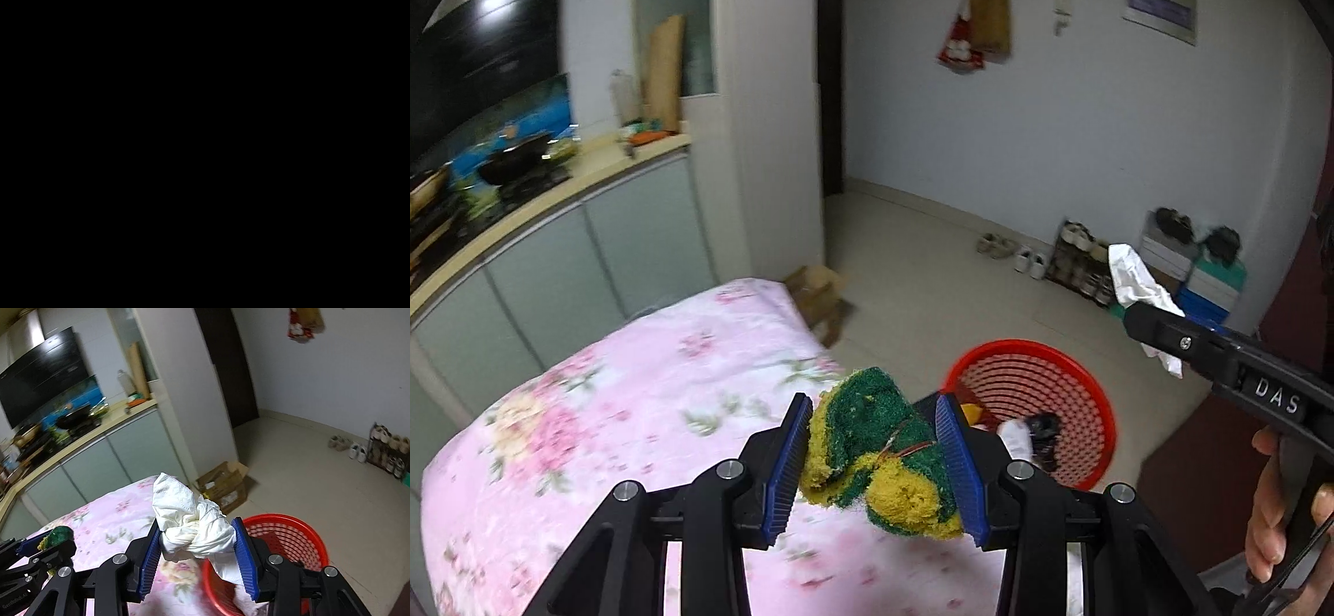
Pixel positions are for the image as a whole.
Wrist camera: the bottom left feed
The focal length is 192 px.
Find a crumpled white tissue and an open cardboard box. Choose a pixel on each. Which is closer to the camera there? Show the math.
Crumpled white tissue: pixel (193, 524), depth ≈ 10.7 cm
Open cardboard box: pixel (225, 484), depth ≈ 114.9 cm
Compare the depths: 10.7 < 114.9
Answer: crumpled white tissue
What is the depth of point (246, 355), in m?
1.96
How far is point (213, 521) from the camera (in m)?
0.10
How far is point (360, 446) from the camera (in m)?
1.17
